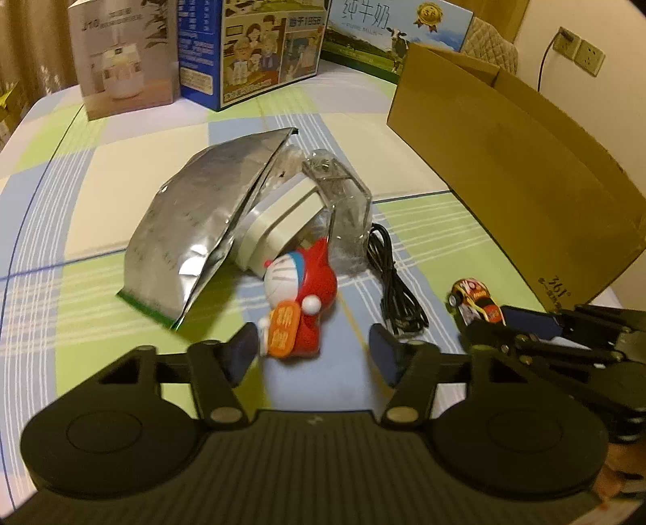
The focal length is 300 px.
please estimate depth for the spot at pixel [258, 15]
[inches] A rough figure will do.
11 inches

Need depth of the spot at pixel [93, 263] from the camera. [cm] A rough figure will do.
20 centimeters

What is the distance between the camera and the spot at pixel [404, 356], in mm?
99 millimeters

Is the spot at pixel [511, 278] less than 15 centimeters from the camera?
No

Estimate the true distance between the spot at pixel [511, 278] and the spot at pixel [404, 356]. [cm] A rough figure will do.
23 centimeters

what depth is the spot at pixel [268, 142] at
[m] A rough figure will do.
0.23 meters

